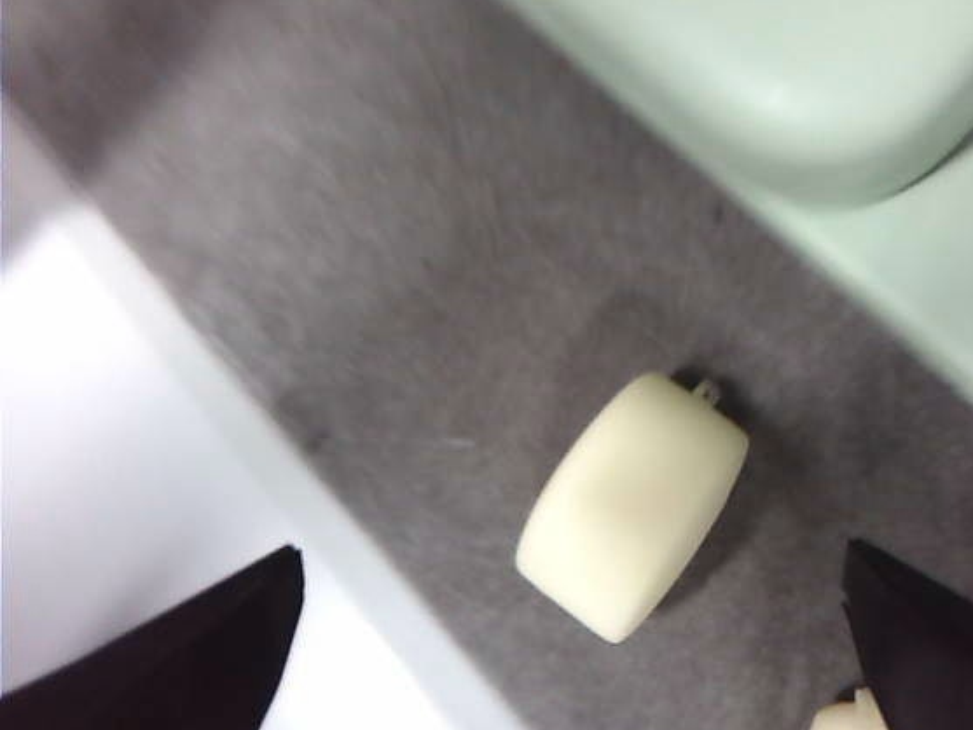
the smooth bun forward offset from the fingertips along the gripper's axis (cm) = 5
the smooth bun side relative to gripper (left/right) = right
